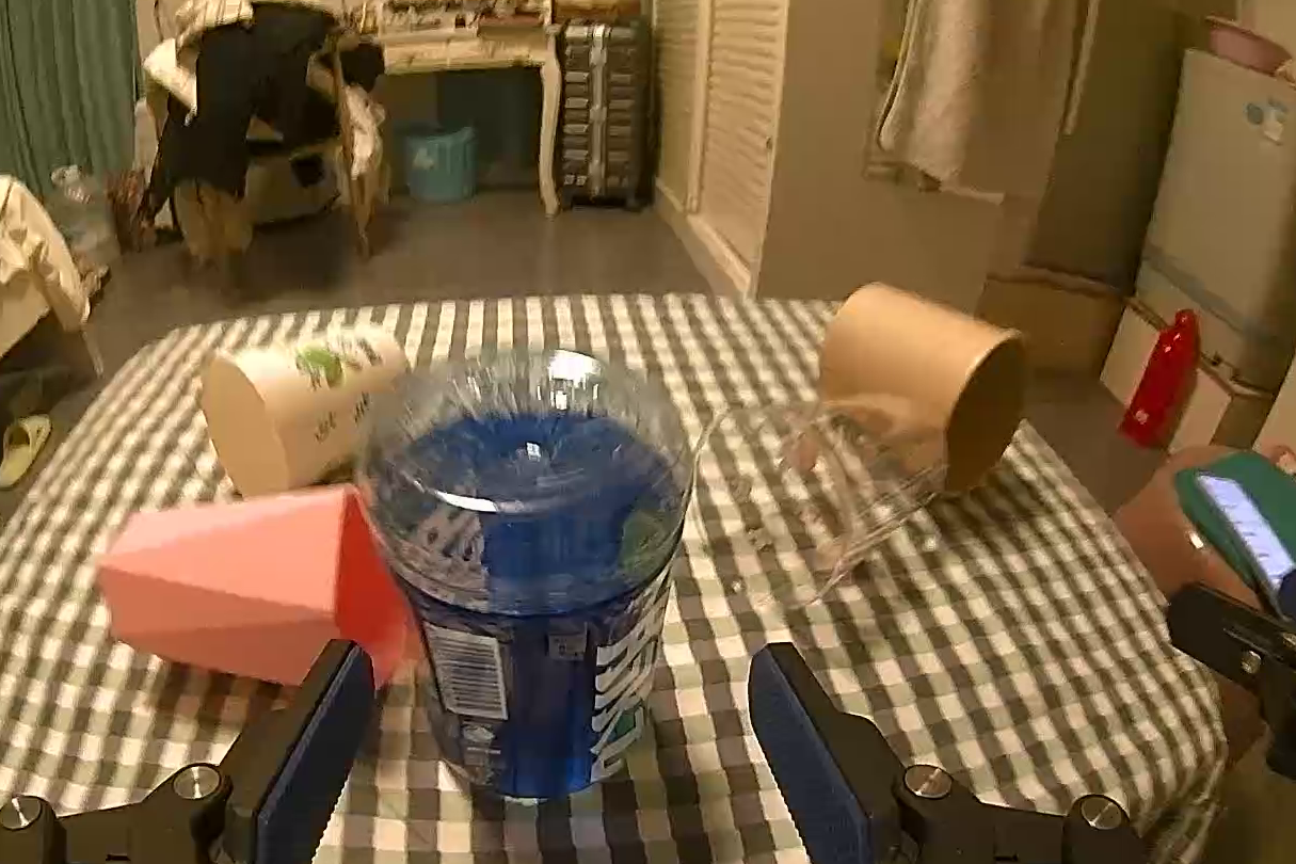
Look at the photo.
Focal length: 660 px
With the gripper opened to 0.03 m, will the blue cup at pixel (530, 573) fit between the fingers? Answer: no
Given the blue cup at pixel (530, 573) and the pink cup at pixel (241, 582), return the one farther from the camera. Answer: pink cup
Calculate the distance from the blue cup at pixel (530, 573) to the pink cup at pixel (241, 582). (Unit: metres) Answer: 0.10
